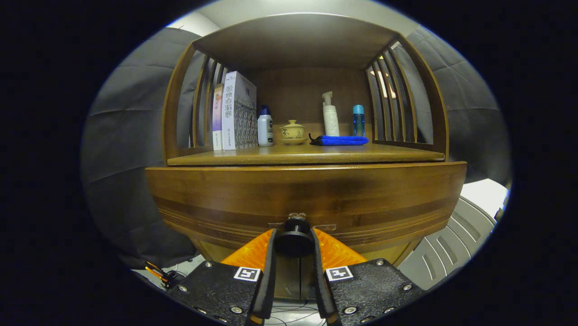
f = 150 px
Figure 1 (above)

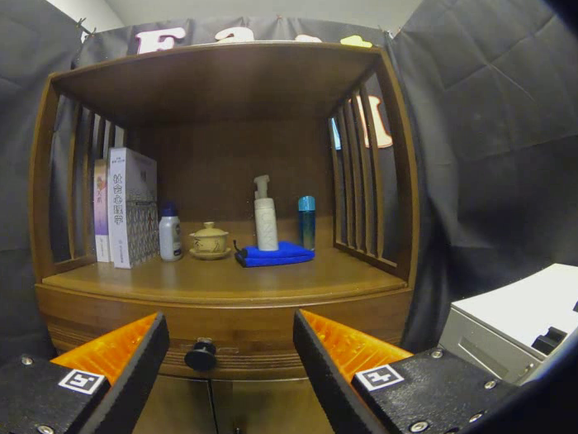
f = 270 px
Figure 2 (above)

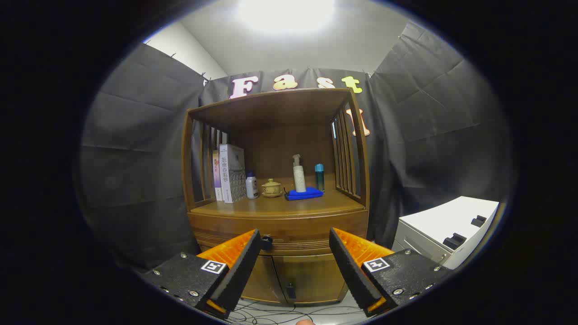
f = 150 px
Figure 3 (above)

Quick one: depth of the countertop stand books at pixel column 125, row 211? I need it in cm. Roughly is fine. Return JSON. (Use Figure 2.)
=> {"value_cm": 40}
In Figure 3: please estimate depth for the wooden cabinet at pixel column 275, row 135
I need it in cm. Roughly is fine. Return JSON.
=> {"value_cm": 71}
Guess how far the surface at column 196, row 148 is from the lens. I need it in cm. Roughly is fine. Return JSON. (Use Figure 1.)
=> {"value_cm": 31}
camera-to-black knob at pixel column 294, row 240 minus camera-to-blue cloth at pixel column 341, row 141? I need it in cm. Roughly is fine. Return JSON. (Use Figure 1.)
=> {"value_cm": -23}
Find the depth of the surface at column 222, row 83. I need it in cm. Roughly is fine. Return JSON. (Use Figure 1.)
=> {"value_cm": 34}
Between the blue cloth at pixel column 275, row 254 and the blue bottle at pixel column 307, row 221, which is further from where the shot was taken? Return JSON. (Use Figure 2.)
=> {"value": "blue bottle"}
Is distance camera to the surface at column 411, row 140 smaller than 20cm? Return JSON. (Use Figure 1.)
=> {"value": false}
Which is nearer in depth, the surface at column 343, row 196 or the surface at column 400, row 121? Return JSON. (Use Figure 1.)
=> {"value": "surface at column 343, row 196"}
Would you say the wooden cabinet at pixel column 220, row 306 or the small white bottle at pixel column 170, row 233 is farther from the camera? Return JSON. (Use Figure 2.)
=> {"value": "small white bottle"}
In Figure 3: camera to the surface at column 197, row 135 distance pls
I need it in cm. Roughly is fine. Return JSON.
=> {"value_cm": 104}
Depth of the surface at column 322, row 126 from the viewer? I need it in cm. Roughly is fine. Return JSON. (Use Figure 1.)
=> {"value_cm": 50}
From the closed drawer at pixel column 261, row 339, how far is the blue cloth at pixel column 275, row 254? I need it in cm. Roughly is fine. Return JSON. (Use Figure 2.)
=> {"value_cm": 21}
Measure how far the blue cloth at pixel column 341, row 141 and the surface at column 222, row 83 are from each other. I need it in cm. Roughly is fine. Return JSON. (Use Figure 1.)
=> {"value_cm": 39}
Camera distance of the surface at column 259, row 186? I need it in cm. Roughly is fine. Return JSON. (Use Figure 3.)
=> {"value_cm": 71}
